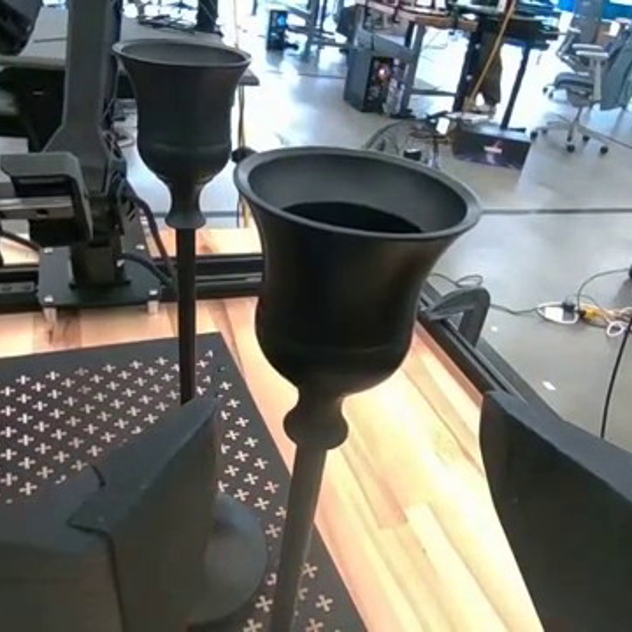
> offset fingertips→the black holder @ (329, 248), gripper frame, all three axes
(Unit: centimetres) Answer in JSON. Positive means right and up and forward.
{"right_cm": -0.7, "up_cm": 3.7, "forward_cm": -1.8}
